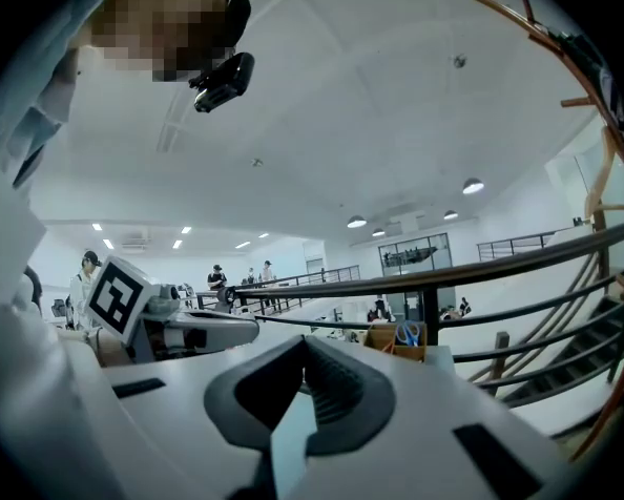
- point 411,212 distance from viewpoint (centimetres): 562
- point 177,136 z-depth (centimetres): 181
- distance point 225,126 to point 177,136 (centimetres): 84
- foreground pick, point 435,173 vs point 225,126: point 225,126
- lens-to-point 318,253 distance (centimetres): 588
